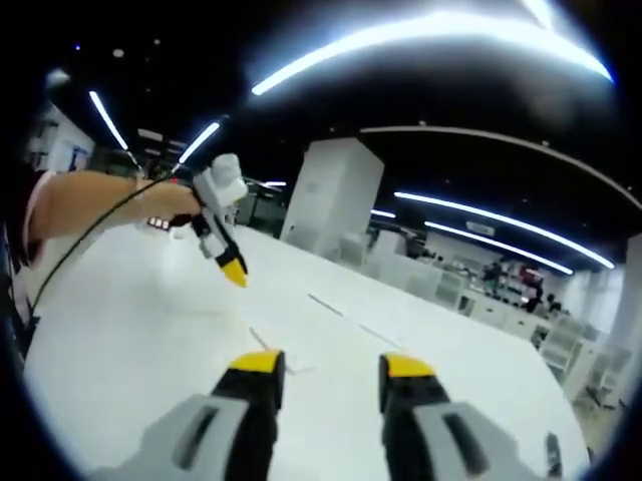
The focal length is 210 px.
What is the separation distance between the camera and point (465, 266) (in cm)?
394.4

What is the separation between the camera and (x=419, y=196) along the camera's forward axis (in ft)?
14.036

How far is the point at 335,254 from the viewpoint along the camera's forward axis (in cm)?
317.9

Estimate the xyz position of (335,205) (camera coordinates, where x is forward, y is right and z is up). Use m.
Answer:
(3.162, 0.109, 0.727)

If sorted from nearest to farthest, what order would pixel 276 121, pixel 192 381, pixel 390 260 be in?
1. pixel 192 381
2. pixel 390 260
3. pixel 276 121

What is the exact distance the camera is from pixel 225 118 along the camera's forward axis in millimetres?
3150

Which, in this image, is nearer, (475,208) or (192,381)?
(192,381)

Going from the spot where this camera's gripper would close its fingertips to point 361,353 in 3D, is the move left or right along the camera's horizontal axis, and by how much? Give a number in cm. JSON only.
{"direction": "right", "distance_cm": 4.1}

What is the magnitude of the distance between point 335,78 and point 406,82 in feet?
2.871

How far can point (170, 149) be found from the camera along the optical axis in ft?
12.670

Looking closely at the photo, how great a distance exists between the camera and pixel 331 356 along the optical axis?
27.8 cm

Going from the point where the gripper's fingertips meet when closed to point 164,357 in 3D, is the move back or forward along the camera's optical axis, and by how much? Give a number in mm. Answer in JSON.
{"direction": "forward", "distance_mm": 25}

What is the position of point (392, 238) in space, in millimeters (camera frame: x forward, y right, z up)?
(2772, 873, 198)

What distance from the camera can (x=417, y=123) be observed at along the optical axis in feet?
7.673

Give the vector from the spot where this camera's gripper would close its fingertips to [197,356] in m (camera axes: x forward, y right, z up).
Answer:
(0.055, -0.159, -0.060)

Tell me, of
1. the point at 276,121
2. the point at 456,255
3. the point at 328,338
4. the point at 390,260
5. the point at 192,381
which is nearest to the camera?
the point at 192,381

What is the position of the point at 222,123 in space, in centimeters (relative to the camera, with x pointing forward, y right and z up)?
(333.2, -218.6, 267.8)

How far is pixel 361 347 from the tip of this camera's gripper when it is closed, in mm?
226

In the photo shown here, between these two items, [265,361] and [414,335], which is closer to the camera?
[265,361]

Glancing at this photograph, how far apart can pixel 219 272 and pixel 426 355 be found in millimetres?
507

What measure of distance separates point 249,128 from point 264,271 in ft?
13.466

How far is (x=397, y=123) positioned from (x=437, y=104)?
772mm

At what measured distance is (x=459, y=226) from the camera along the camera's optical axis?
4073 millimetres

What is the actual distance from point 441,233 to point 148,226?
5.026 m

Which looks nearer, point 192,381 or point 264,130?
point 192,381

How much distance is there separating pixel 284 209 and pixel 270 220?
0.409m

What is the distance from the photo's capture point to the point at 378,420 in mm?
165
